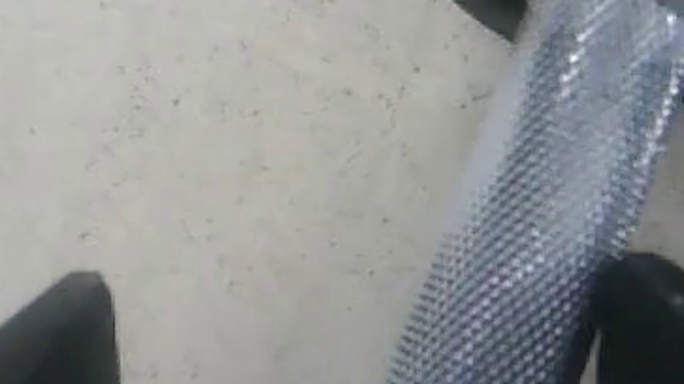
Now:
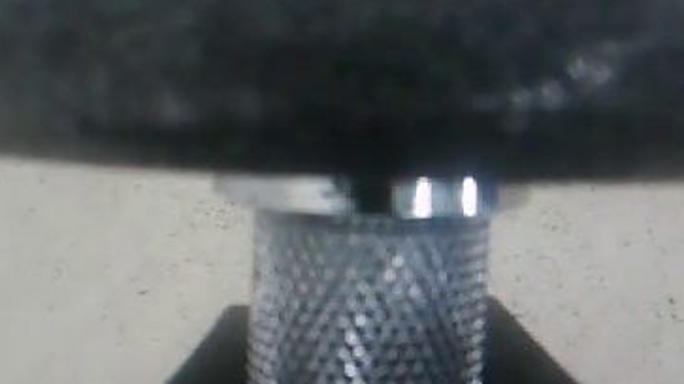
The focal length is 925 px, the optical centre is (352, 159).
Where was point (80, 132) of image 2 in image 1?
moved
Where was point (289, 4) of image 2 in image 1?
moved
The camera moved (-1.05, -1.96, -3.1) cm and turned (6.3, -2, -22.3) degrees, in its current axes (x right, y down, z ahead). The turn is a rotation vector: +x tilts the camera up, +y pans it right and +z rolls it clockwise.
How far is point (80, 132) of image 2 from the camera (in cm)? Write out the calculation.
Match in image 1: it moved, so can't triangulate
Depth by eye: about 6.8 cm
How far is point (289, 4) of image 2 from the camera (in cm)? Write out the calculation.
Match in image 1: it moved, so can't triangulate
Depth by eye: about 6.4 cm
